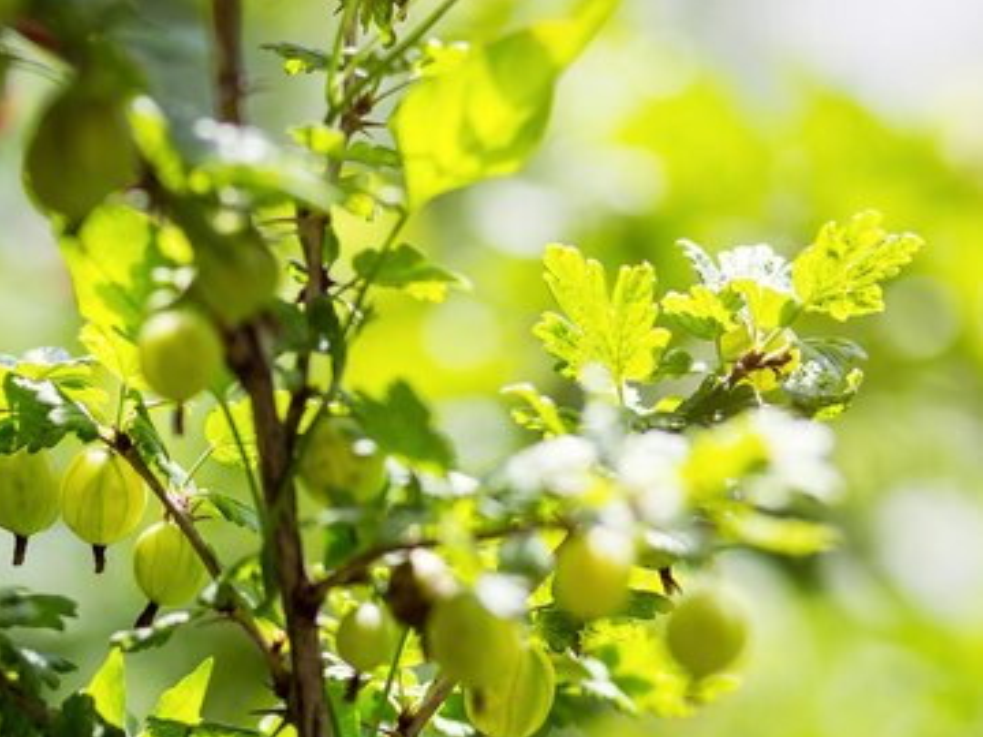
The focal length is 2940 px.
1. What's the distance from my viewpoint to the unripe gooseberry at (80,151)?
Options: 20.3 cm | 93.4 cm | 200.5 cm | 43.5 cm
43.5 cm
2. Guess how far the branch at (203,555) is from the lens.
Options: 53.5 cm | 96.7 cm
53.5 cm
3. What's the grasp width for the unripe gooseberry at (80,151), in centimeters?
1.6 cm
